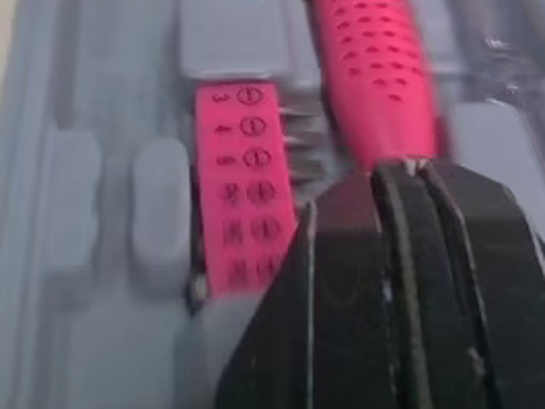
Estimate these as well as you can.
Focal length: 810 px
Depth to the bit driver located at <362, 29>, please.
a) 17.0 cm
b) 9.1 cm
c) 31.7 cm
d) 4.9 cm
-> a) 17.0 cm
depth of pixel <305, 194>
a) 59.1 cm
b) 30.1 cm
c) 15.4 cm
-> c) 15.4 cm
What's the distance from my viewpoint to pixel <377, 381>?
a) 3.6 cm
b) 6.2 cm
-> b) 6.2 cm
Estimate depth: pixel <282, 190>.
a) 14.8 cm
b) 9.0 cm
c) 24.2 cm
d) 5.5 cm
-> a) 14.8 cm
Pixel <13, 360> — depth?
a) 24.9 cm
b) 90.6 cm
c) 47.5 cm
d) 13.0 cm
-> d) 13.0 cm
